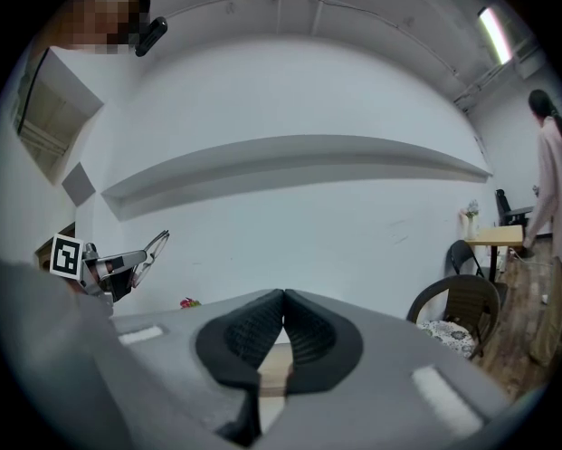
1. quick q: the point at (197, 230) farther from cam than the point at (245, 146)?
Yes
2. The point at (345, 150) is how far from the camera? Answer in centimeters.
Approx. 62.8 cm
3. i need the depth for the point at (284, 256)
Answer in centimeters.
Approx. 60.2 cm
4. does the point at (280, 231) sit further than 100 cm away from the lens
No
5. i need the depth for the point at (202, 248)
Answer in centimeters.
Approx. 58.7 cm
6. What's the distance to the point at (191, 221) from the camera position? Answer in centimeters.
Approx. 59.5 cm
